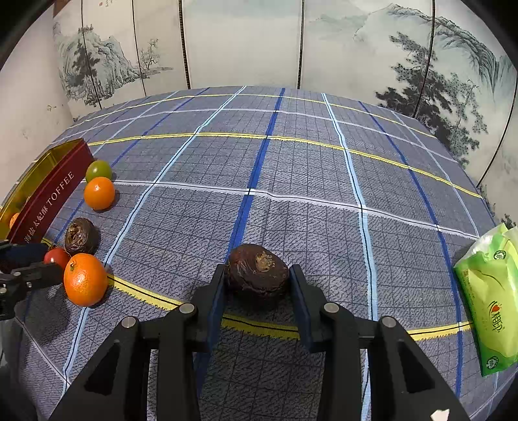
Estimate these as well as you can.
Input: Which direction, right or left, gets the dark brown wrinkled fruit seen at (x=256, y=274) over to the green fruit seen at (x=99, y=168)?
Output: left
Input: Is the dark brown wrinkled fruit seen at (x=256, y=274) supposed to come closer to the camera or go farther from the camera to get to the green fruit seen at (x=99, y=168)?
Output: farther
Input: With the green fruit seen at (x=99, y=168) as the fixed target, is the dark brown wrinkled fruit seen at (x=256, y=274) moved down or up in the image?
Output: up
